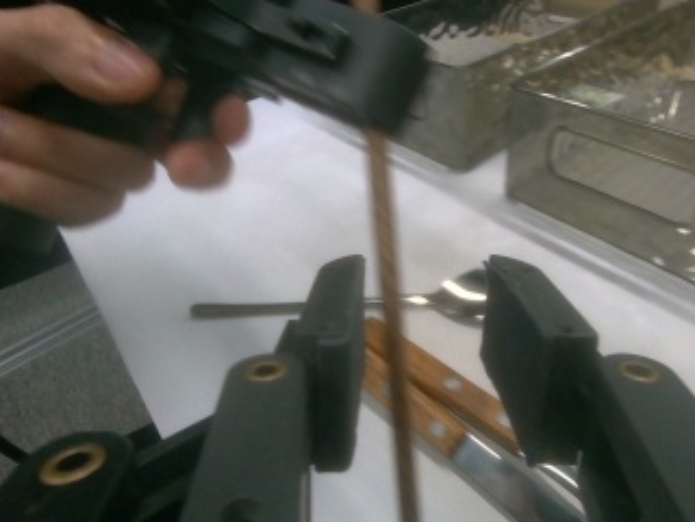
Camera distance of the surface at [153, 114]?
~17.0 cm
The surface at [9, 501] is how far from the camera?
~5.5 cm
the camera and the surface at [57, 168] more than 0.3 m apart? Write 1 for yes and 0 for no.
0
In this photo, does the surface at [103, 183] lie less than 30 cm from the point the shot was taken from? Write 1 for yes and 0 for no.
1
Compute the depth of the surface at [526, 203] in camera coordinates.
~29.8 cm
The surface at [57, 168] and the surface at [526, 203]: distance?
~25.1 cm
